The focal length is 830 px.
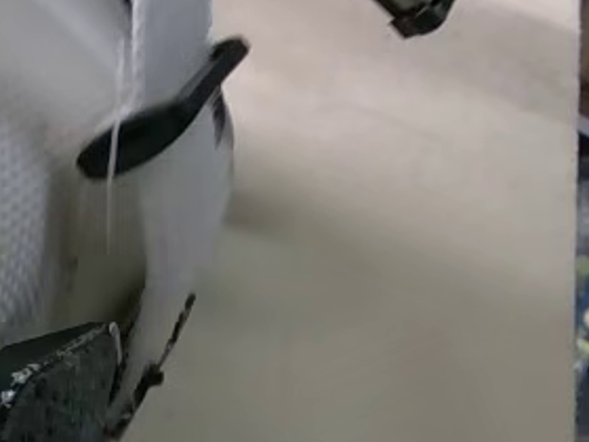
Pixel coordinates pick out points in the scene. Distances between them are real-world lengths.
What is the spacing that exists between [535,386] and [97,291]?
92mm

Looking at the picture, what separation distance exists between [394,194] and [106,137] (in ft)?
0.354

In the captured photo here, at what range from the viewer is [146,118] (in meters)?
0.098

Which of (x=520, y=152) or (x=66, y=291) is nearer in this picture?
(x=66, y=291)

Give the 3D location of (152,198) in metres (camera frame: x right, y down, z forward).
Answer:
(-0.018, -0.003, 0.105)

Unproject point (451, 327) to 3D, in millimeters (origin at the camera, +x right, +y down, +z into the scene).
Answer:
(32, 22, 166)

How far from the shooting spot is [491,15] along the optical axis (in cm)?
29.7

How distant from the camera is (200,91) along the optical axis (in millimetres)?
104

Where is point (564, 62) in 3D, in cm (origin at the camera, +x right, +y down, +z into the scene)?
(9.5, -5.5, 29.2)

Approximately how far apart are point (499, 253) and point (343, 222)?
0.039 meters

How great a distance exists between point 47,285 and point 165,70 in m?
0.028

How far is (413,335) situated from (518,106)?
0.387 feet

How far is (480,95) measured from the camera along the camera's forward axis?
24.9 centimetres

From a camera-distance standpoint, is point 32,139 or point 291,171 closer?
point 32,139

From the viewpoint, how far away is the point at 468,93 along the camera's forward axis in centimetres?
24.7

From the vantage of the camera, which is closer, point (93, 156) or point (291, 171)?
point (93, 156)

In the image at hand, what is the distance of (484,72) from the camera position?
0.262 metres

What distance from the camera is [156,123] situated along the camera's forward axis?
99 millimetres

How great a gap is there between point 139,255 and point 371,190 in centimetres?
9.2

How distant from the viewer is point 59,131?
93 mm

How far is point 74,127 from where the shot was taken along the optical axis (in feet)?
0.312
